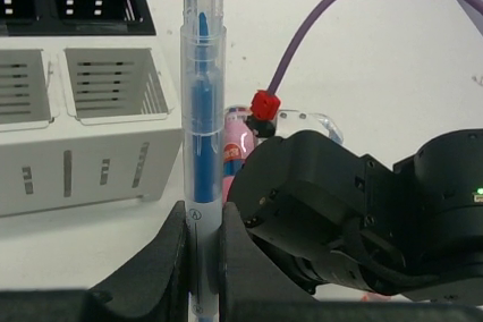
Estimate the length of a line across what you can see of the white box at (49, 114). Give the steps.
Actual span: about 15.0 cm
Opposite edges: (49, 37), (51, 207)
Apparent span = sqrt((51 - 49)^2 + (207 - 37)^2) = 170 px
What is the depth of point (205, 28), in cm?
10.0
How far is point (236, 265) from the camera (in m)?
0.092
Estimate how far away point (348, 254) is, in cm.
23.7
